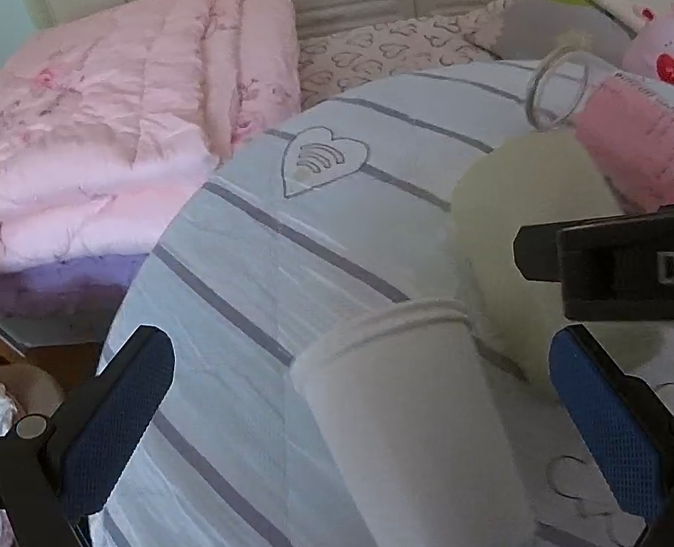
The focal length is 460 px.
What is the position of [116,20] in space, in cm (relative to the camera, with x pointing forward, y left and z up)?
(105.2, 65.7, 70.1)

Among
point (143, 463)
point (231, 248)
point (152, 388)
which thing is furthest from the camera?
point (231, 248)

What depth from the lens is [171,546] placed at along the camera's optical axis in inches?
6.55

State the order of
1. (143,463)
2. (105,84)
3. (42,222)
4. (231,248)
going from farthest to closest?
(105,84), (42,222), (231,248), (143,463)

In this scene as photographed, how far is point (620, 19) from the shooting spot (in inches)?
35.50

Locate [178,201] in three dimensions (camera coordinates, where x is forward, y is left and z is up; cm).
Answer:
(69.1, 25.5, 10.9)

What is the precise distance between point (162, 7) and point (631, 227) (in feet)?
4.41

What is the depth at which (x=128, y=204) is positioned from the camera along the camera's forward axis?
69.6cm

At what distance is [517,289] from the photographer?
176mm

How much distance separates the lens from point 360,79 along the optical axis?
1.15 meters

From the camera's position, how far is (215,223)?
281mm

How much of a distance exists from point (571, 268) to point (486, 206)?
0.10 metres

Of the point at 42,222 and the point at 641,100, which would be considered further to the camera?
the point at 42,222

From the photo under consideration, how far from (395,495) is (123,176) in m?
0.68

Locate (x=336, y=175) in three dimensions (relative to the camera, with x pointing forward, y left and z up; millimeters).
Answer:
(292, 1, 64)

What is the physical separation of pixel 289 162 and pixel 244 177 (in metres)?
0.03

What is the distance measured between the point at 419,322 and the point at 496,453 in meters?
0.05

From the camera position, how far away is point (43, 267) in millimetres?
777

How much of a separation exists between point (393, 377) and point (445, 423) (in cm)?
2.3

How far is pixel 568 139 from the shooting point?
18.4 cm

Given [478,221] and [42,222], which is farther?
[42,222]

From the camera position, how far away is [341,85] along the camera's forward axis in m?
1.14
